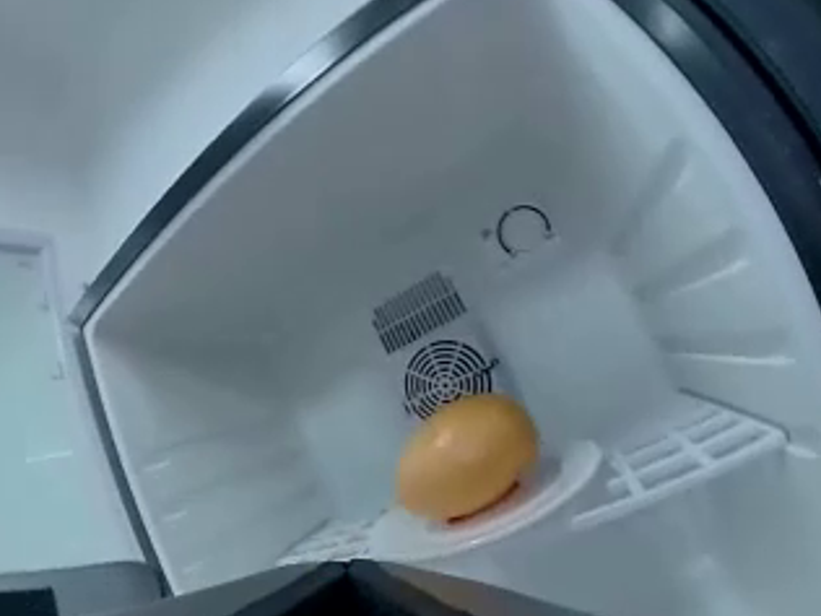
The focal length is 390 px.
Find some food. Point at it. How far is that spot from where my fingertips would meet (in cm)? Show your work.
Where the fingertips would meet: pixel (332, 554), depth ≈ 10.7 cm
Food: pixel (471, 450), depth ≈ 20.9 cm
Ahead = object depth - fingertip depth = 20.9 - 10.7 = 10.2 cm
Right of the fingertips ≈ 7.0 cm
Down from the fingertips ≈ -0.8 cm
Distance = sqrt(ahead^2 + right^2 + down^2) = sqrt(10.2^2 + 7.0^2 + (-0.8)^2) = 12.4 cm
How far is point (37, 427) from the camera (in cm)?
140.5
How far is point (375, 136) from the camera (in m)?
0.209
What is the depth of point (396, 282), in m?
0.378
